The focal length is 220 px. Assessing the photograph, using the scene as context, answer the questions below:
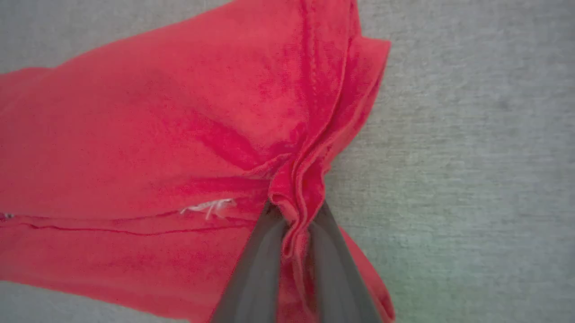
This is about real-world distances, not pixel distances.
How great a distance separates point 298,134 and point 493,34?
3.13 inches

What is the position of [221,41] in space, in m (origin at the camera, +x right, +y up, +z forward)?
(-0.028, 0.050, 0.093)

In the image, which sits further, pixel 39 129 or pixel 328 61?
pixel 39 129

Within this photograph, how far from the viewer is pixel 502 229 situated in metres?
0.080

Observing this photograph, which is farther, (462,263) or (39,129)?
(39,129)

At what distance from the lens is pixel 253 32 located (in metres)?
0.091

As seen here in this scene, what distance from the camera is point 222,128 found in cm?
9.9

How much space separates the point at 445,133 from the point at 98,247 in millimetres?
177

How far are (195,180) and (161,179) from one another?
0.018m

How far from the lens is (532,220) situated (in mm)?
78

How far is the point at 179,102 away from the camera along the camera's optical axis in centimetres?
10.1

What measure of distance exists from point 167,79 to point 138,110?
0.025 m

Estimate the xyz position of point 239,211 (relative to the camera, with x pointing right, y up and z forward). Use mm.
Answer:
(-22, -23, 100)

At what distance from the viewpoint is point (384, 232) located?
90 millimetres

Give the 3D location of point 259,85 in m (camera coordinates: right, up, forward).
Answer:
(-0.012, 0.031, 0.093)

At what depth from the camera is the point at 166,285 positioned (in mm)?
108

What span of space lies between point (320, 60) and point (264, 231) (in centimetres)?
6.6

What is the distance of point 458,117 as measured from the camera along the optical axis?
0.082 meters

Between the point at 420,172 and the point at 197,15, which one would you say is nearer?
the point at 420,172

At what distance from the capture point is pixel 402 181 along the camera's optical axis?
0.088 meters

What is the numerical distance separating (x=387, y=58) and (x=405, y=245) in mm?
75
